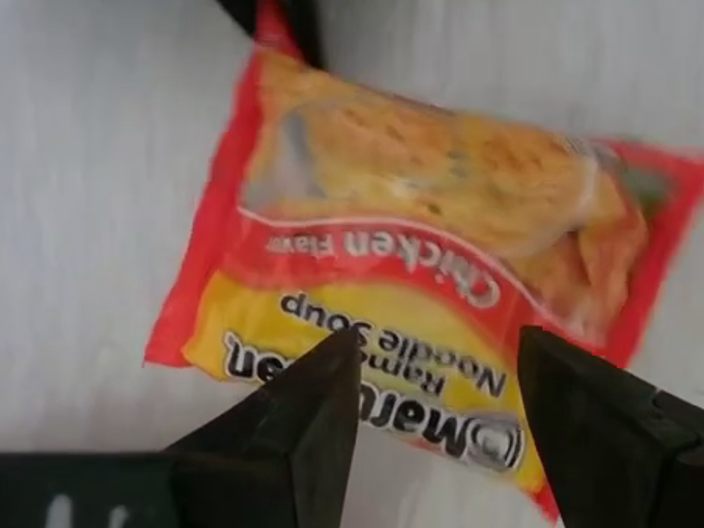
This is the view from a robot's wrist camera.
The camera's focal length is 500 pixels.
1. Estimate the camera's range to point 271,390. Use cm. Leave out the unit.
7.5
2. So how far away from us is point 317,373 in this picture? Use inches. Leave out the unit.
3.2
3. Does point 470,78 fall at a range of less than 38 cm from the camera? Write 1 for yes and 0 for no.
1
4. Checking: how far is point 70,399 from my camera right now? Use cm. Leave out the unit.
20.4
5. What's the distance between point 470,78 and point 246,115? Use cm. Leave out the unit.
7.3
